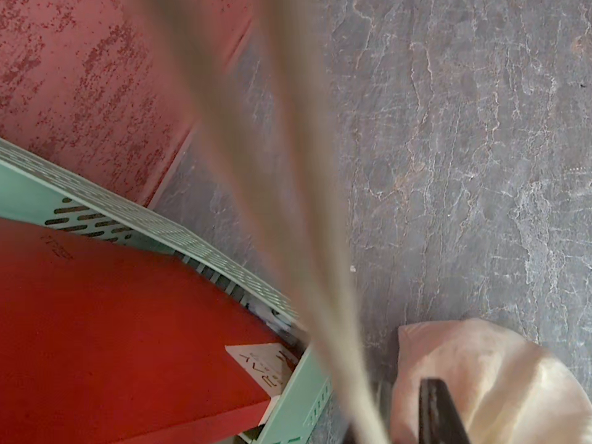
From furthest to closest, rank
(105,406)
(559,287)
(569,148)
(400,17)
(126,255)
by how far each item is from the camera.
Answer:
(400,17) → (126,255) → (569,148) → (559,287) → (105,406)

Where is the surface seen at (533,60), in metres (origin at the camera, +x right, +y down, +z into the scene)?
(0.270, -0.173, 0.413)

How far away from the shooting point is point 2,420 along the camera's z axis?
0.698 feet

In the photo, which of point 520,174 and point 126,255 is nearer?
point 520,174

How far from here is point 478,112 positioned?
1.398 feet

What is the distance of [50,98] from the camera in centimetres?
49.0

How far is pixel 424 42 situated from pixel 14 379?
18.32 inches

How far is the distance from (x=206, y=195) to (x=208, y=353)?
0.247m

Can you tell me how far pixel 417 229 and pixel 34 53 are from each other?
40.7cm

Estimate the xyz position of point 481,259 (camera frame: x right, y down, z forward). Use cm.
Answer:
(18.0, 3.6, 38.1)

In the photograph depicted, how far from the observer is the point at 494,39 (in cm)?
44.3

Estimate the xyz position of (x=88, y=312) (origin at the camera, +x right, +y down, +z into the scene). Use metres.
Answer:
(-0.124, 0.051, 0.316)

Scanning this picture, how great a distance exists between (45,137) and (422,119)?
39.3 centimetres

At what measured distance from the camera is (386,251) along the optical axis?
1.405 feet

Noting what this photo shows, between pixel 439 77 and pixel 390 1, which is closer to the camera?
pixel 439 77

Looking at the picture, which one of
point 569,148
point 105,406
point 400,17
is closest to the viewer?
point 105,406

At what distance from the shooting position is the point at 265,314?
426mm

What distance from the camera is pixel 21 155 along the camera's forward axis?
1.203 ft

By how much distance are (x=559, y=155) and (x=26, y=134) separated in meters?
0.534

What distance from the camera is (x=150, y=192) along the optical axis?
621 millimetres

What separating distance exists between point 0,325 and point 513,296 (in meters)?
0.355

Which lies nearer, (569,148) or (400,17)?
(569,148)

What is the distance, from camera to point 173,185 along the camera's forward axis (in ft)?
1.917
